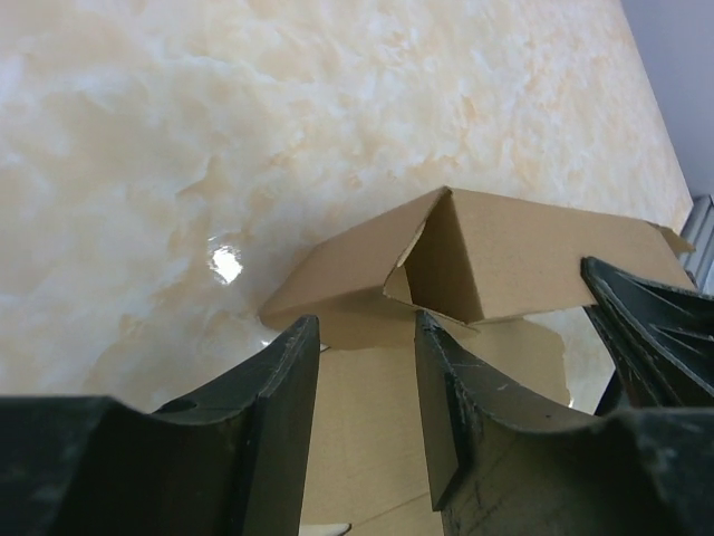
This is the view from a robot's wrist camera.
> What's the spatial distance between the paper box at x=536, y=251 and the point at x=363, y=438?
1. 9.0 cm
2. 12.8 cm
2. 12.8 cm
> Give the depth of the paper box at x=536, y=251 relative to the camera.
1. 17.9 cm
2. 8.3 cm
1. 17.9 cm
> What's the camera depth reading for the point at x=186, y=418?
1. 10.2 cm
2. 6.4 cm
2. 6.4 cm
> Depth to the point at x=363, y=438, please.
1. 22.6 cm
2. 14.6 cm
1. 22.6 cm
> I need to know which is nearer the camera, the point at x=532, y=350 or the point at x=540, y=222.
1. the point at x=540, y=222
2. the point at x=532, y=350
1. the point at x=540, y=222
